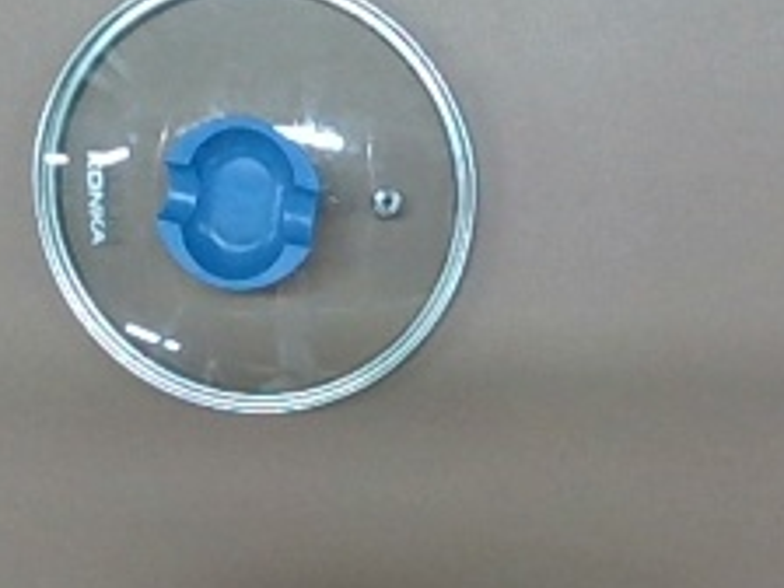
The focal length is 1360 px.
- Sliding the camera sideways to centre the blue knob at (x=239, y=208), which way should it move, left or right?
- Left
- Viewed in portrait after a clockwise quarter-turn, does the blue knob lie toward the top or bottom?
- Top
